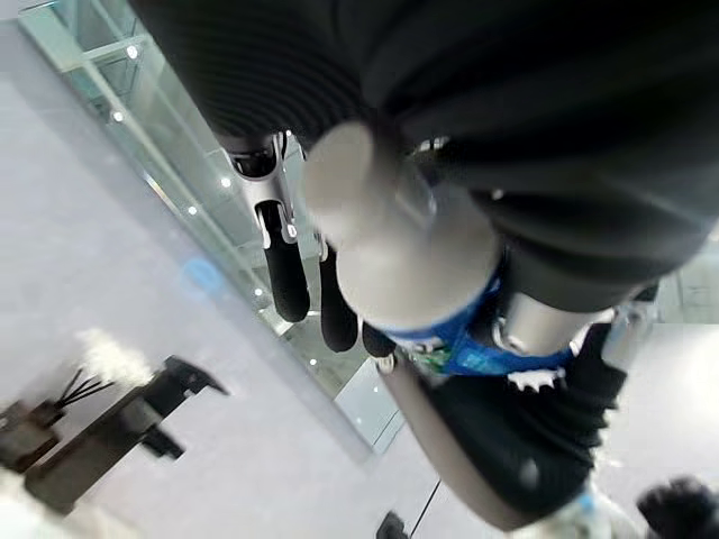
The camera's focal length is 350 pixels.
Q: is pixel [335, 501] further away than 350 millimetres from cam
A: yes
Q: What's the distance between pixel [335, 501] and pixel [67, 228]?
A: ~566 millimetres
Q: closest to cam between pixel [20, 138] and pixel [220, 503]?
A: pixel [20, 138]
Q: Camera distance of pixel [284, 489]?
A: ~556 millimetres
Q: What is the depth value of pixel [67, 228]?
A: ~386 millimetres
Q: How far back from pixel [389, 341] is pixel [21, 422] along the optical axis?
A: ~162 millimetres
